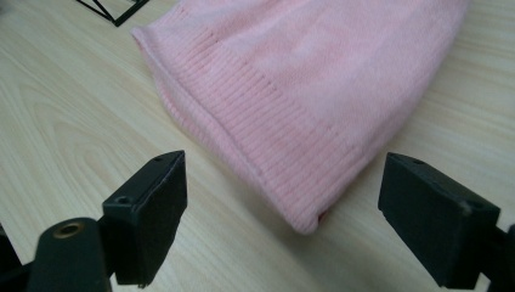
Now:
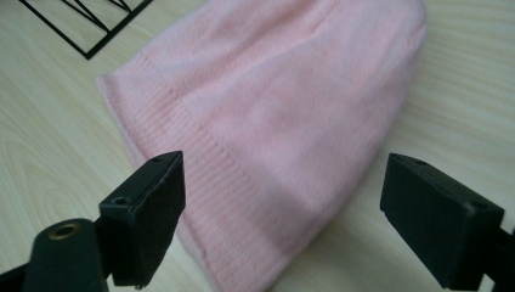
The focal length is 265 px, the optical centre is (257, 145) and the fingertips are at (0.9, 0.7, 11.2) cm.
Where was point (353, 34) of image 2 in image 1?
out of view
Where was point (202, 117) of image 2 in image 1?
[246, 53]
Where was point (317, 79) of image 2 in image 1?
[367, 8]
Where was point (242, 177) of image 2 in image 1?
[292, 104]
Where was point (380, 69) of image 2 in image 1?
out of view
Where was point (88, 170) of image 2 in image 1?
[119, 122]
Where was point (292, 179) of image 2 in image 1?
[348, 99]
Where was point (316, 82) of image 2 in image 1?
[366, 11]
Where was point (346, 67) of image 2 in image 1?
out of view
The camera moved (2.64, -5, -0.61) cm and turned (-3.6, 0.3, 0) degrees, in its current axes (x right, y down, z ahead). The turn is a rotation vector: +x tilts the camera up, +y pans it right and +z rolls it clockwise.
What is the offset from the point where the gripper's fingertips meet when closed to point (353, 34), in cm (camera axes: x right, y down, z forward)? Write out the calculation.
In image 1: out of view, so can't triangulate
Depth ~ 16.2 cm
Right of the camera = (x - centre x) * depth / focal length = (353 - 257) * 16.2 / 265 = 5.9 cm
Down from the camera = (y - centre y) * depth / focal length = (34 - 145) * 16.2 / 265 = -6.8 cm
From the fingertips = (right, down, depth) - fingertips = (5.9, -6.8, 16.2) - (0.9, 0.7, 11.2) = (5.0, -7.5, 5.0) cm
Is that point where the fingertips would close? no
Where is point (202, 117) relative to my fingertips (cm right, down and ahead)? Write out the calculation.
In image 1: (246, 53)
Lens distortion: small
Without the rotation = (246, 53) rotated by (3.6, -0.3, 0) degrees = (244, 34)
Disparity in y = 34 - 117 = -83 px
Pixels from centre = 34 - 145 = -111 px
Depth = (focal length * move down - pixels from centre * move ahead) / disparity = (265 * (-5) - (-111) * (-0.61)) / (-83) = (-1325 - 67.71) / (-83) = -1392.71 / (-83) = 16.8 cm
Right of the camera = (x - centre x) * depth / focal length = (202 - 257) * 16.8 / 265 = -3.5 cm
Down from the camera = (y - centre y) * depth / focal length = (117 - 145) * 16.8 / 265 = -1.8 cm
From the fingertips = (right, down, depth) - fingertips = (-3.5, -1.8, 16.8) - (0.9, 0.7, 11.2) = (-4.4, -2.5, 5.6) cm
Is that point where the fingertips would close? no
